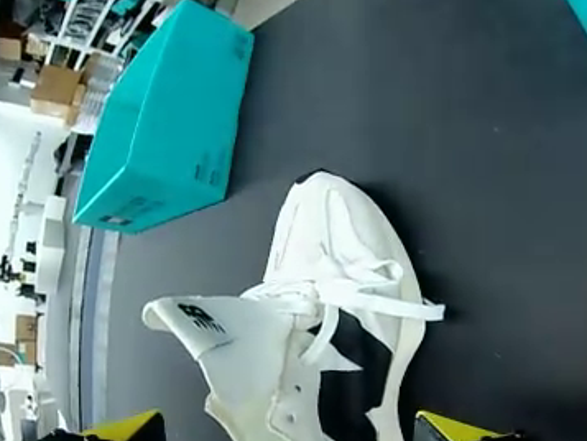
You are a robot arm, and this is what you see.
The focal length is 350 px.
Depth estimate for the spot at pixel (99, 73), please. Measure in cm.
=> about 233cm
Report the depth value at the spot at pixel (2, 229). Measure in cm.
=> about 288cm
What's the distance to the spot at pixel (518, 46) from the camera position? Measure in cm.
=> about 22cm
